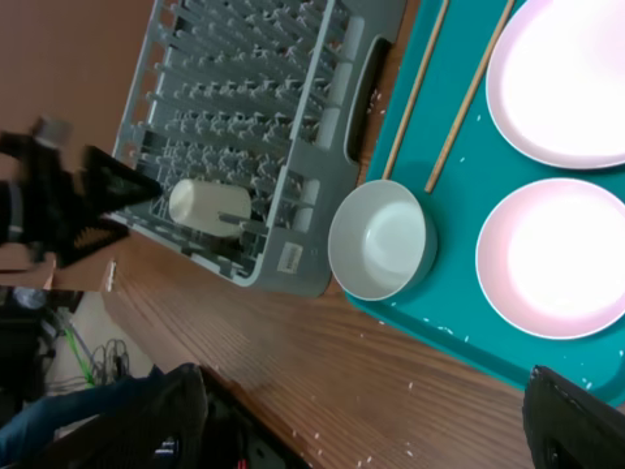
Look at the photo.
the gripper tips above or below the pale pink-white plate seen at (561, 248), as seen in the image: below
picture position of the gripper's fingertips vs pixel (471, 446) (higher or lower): higher
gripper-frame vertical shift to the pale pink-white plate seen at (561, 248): 79 mm down
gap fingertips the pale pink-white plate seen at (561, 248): 290 mm
